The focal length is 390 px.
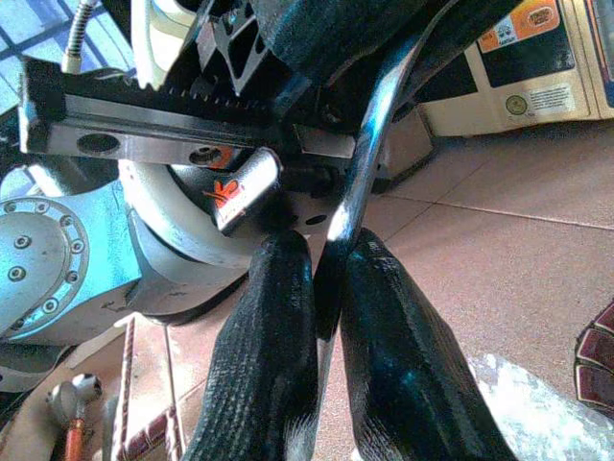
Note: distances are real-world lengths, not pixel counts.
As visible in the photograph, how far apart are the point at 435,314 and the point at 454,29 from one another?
0.051m

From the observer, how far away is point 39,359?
0.151 meters

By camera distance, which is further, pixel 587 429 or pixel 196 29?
pixel 587 429

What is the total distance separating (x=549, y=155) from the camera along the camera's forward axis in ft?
1.073

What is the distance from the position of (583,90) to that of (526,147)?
0.254 ft

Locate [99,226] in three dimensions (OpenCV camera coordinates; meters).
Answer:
(-0.076, 0.000, 0.140)

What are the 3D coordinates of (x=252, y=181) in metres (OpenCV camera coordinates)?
(-0.012, -0.010, 0.086)

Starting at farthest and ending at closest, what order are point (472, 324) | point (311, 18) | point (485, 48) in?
point (485, 48), point (472, 324), point (311, 18)

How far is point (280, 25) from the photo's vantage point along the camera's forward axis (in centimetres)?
6.4

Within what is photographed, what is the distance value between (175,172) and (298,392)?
0.071 meters

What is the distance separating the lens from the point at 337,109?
0.091m

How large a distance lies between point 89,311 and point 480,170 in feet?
1.137

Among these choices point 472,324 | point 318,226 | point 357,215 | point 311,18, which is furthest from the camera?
point 472,324

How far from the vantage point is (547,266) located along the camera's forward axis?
22.6cm

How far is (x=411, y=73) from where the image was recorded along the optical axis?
0.077 metres

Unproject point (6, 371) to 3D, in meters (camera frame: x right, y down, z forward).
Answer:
(-0.110, 0.053, 0.141)

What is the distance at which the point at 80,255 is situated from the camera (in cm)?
13.9

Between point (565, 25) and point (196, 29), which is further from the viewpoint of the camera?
point (565, 25)

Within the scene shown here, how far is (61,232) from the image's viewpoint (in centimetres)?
14.1

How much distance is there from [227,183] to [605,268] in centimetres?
21.3

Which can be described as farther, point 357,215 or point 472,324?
point 472,324

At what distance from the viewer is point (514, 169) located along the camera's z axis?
1.108ft

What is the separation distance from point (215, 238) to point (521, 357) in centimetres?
16.3
